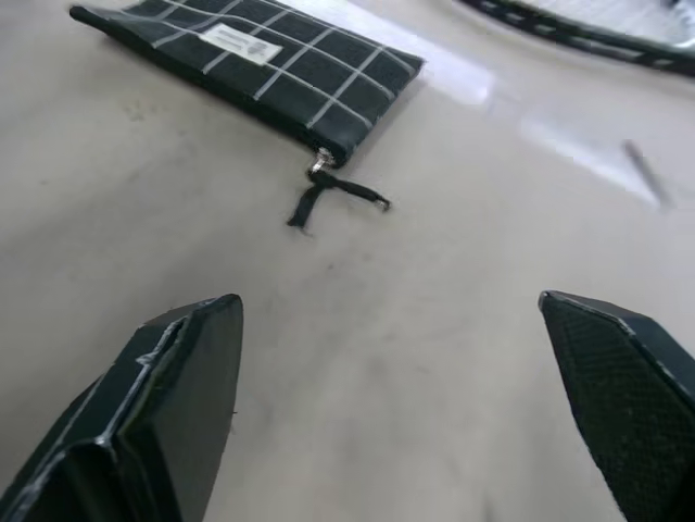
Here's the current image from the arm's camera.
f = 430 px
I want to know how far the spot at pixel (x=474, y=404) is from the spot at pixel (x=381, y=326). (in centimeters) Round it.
5 cm.

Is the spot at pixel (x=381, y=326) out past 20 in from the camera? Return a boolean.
False

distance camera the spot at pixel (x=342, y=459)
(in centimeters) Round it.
15 cm.

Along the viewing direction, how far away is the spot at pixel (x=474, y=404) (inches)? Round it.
6 in.

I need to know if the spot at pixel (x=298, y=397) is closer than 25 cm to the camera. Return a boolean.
True

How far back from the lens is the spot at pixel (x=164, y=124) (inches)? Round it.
9 in.

